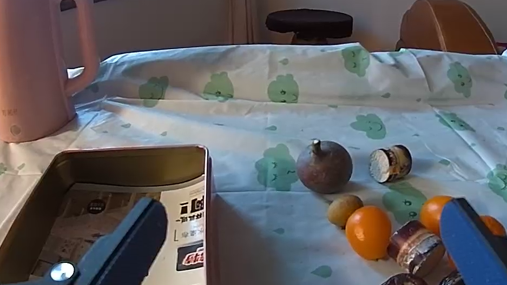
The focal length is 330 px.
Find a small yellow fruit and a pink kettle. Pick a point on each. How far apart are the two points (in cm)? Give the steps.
Small yellow fruit: pixel (343, 206), depth ≈ 24.7 cm
Pink kettle: pixel (30, 86), depth ≈ 32.2 cm
Gap in the image plane ≈ 39.7 cm
Depth gap = 32.2 - 24.7 = 7.5 cm
Total distance = sqrt(gap in the image plane^2 + depth gap^2) = sqrt(39.7^2 + 7.5^2) = 40.4 cm
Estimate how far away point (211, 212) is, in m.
0.221
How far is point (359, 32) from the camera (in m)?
2.572
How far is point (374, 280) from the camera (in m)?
0.201
